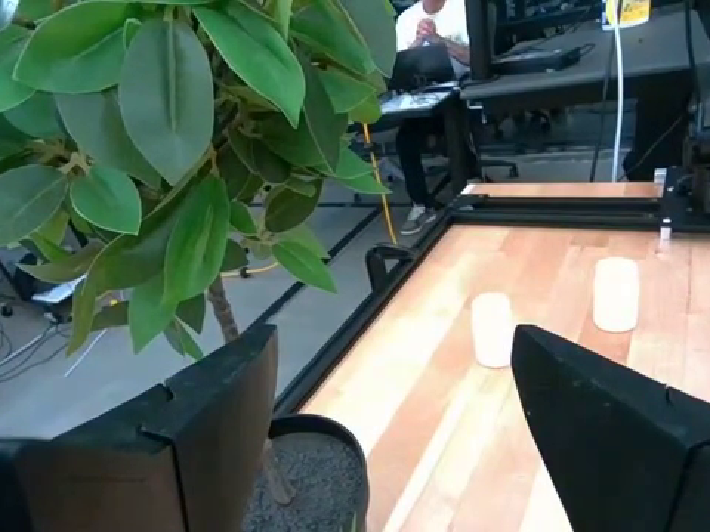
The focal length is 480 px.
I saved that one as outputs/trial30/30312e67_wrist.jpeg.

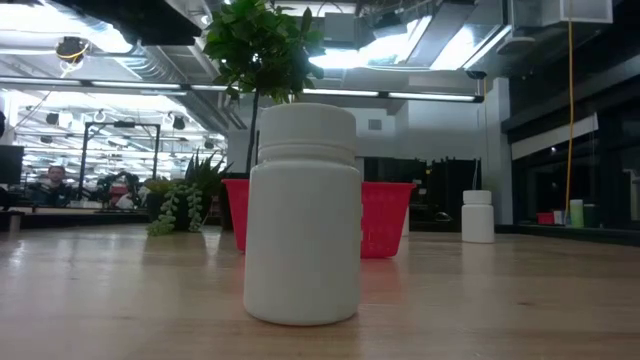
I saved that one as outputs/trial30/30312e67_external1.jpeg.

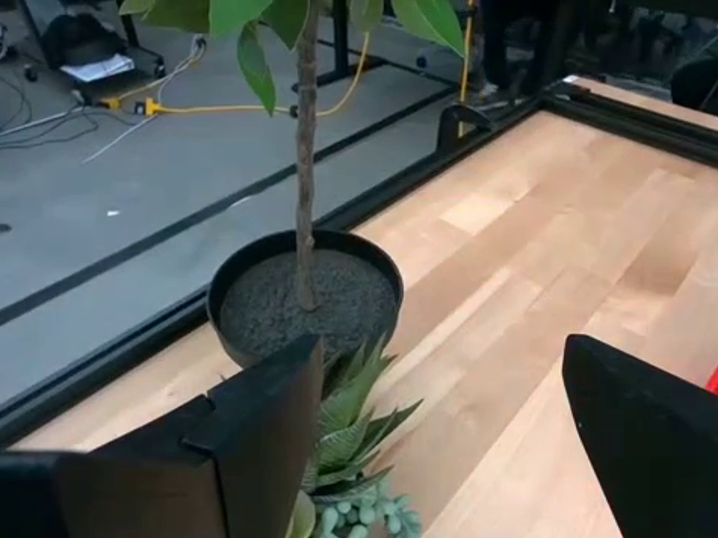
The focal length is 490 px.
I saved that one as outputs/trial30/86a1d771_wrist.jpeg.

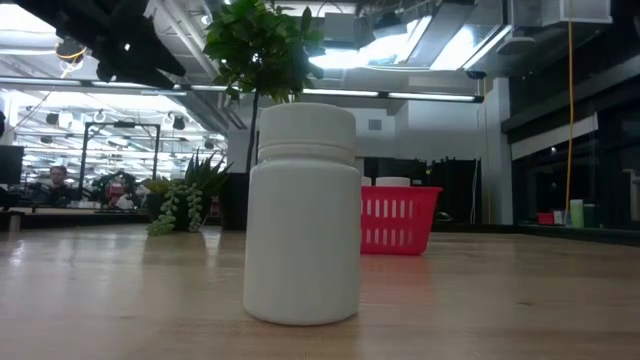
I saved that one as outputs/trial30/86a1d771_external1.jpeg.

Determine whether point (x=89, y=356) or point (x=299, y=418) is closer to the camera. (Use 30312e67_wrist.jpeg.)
That's point (x=299, y=418).
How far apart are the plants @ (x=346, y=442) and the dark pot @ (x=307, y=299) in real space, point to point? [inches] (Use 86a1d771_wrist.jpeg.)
Straight line: 4.1 in.
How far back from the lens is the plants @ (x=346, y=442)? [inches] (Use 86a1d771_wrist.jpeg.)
Roughly 9.1 in.
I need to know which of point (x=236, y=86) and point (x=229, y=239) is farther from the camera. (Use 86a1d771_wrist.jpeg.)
I'd go with point (x=236, y=86).
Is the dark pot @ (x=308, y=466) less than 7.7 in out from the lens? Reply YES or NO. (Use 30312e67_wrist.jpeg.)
NO
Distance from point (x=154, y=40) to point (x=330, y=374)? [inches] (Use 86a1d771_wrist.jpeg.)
About 170.4 in, straight-line.
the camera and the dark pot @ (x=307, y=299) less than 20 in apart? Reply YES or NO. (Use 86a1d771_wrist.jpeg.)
YES
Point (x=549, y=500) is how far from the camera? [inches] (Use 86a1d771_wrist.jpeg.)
It's 11.7 in away.
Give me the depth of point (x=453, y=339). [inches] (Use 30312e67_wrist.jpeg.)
Roughly 22.5 in.
